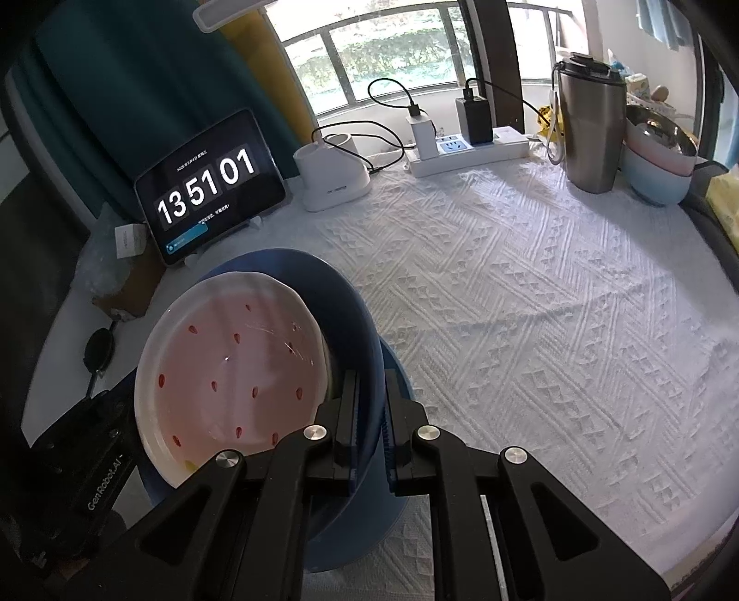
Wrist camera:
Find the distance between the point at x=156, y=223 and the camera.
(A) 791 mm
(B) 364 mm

(B) 364 mm

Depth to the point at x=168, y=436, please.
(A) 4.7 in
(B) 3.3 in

(A) 4.7 in

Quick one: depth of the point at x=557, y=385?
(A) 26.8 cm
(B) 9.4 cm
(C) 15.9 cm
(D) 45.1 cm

(C) 15.9 cm

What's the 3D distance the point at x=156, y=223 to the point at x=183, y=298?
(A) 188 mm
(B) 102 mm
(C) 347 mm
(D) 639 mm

(C) 347 mm

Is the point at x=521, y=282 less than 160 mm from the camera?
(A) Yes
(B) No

(B) No

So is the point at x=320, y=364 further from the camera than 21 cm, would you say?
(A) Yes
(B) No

(B) No

